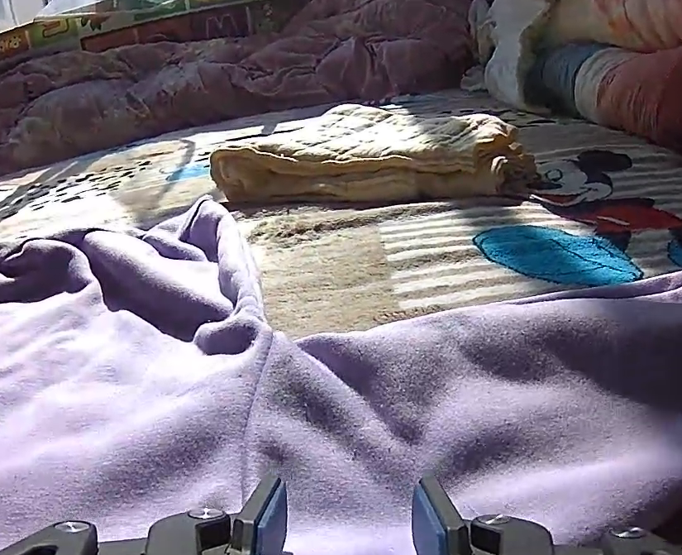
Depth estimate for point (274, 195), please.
It's roughly 548 millimetres from the lens.
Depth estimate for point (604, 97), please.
It's roughly 675 millimetres from the lens.
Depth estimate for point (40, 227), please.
It's roughly 619 millimetres from the lens.
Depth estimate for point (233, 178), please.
It's roughly 560 millimetres from the lens.
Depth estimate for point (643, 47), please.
It's roughly 663 millimetres from the lens.
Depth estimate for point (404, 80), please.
It's roughly 1355 millimetres from the lens.
